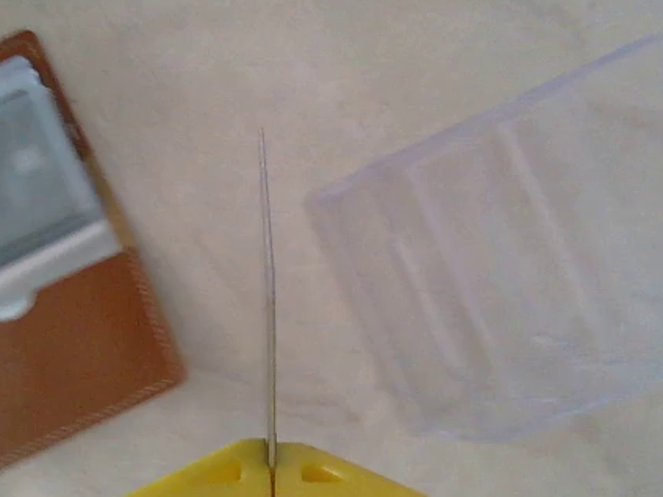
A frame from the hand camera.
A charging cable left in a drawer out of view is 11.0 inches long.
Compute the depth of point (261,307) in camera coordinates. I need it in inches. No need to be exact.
Roughly 10 inches
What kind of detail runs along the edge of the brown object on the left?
A line of stitching
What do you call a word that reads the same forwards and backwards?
A palindrome
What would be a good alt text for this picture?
A yellow gripper points between a brown item and a clear plastic piece on a pale surface.
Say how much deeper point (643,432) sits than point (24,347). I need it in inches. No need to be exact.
Roughly 2 inches
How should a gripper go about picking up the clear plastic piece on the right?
Grip it gently by an edge, since thin-looking plastic could bend or crack if squeezed hard.
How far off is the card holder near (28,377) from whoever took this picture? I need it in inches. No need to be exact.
Roughly 8 inches
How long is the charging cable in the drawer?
11.0 inches
